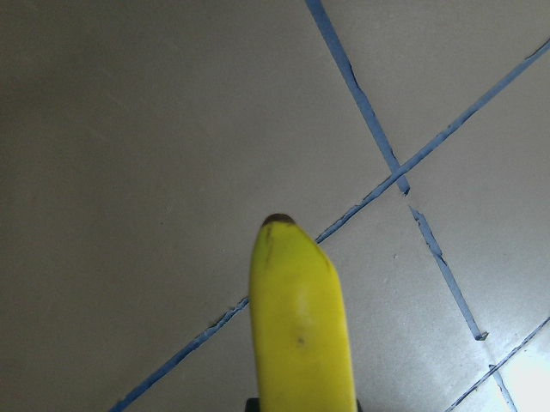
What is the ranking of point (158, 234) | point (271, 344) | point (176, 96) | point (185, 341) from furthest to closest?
point (185, 341) → point (158, 234) → point (176, 96) → point (271, 344)

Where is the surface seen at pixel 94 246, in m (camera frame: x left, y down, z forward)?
(0.127, 0.027, 0.281)

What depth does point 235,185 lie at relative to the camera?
1.001 feet

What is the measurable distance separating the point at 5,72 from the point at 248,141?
0.501 feet

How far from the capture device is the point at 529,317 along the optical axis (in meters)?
0.555

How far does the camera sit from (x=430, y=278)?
1.435ft

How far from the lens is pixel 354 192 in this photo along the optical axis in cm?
35.2

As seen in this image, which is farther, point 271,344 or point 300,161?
point 300,161

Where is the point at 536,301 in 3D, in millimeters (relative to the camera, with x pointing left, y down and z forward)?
(-358, 128, 546)

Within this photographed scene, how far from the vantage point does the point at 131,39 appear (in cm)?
24.1

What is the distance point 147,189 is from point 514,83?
34.4 cm

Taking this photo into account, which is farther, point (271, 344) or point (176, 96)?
point (176, 96)

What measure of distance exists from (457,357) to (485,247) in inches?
6.49

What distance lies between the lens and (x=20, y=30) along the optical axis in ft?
0.718

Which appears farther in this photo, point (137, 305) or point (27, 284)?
point (137, 305)

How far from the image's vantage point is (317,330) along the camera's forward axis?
0.448 ft

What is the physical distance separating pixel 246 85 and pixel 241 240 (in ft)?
0.400

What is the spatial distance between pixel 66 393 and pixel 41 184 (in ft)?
0.578

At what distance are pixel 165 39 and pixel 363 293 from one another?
294 millimetres

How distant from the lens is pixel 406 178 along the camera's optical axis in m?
0.369

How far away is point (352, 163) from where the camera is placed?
0.339 m

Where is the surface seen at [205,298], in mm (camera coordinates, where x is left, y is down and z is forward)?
(58, 75, 334)

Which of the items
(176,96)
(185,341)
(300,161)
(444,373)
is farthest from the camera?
(444,373)
